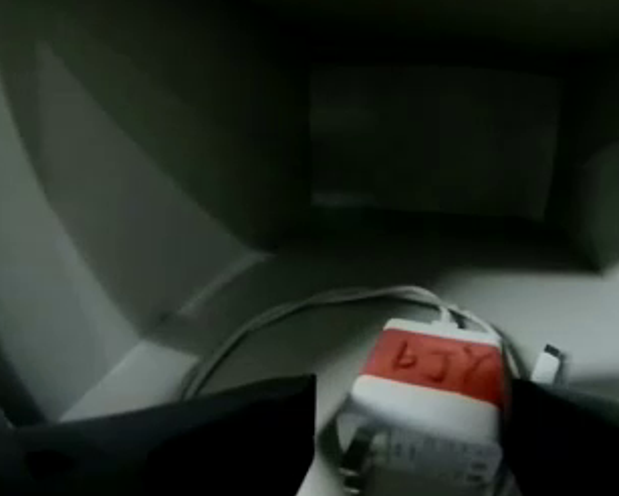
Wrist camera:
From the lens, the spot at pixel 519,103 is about 28.9cm away.
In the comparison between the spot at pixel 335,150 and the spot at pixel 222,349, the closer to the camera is the spot at pixel 222,349.
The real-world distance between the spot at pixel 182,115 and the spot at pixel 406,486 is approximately 22.7cm.
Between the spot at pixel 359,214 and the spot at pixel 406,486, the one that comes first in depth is the spot at pixel 406,486.
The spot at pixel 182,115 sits 19.3cm from the camera.
